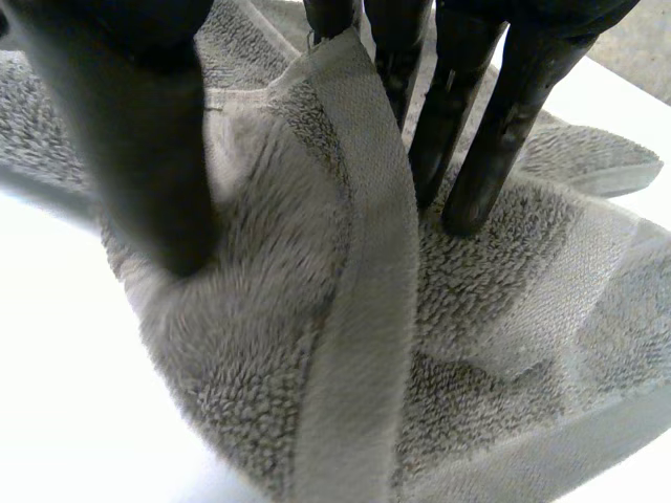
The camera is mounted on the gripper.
In this image, the depth of the spot at pixel (x=645, y=94) is roughly twenty-two inches.
The straight-line distance between the spot at pixel (x=645, y=94) and the spot at pixel (x=635, y=71) is two inches.
The camera depth at the spot at pixel (x=635, y=71) is twenty-four inches.
